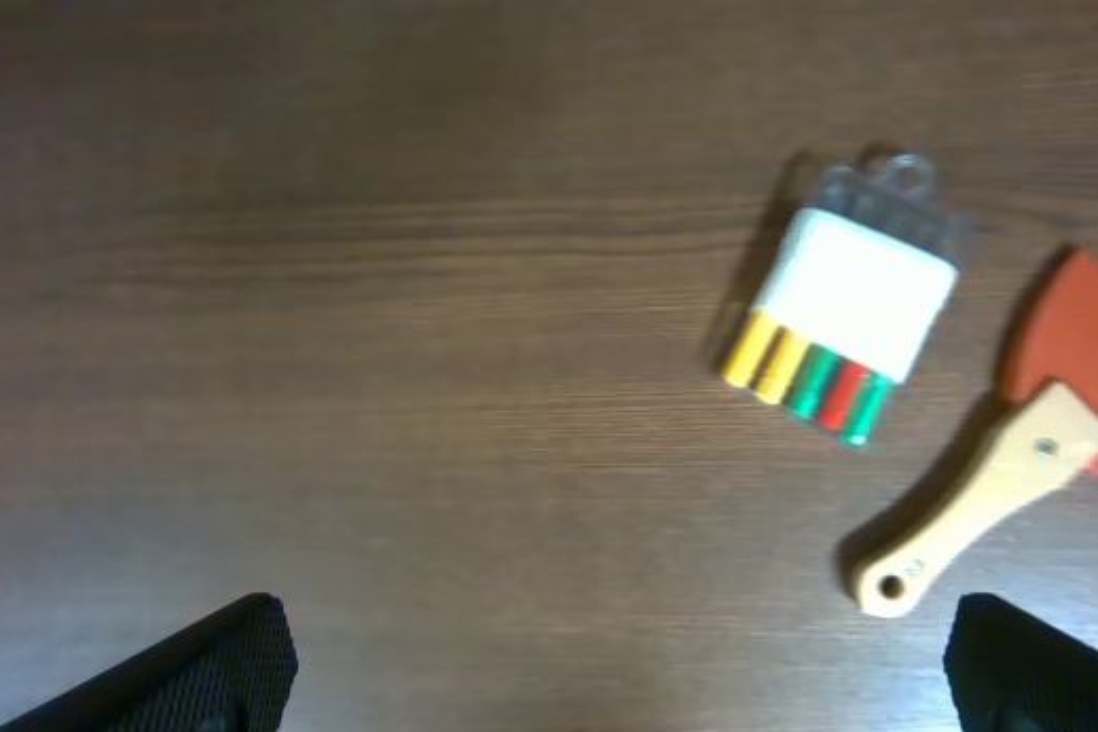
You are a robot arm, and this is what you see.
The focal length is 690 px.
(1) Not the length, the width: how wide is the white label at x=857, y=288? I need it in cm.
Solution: 7.0
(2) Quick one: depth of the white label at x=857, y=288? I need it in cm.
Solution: 29.7
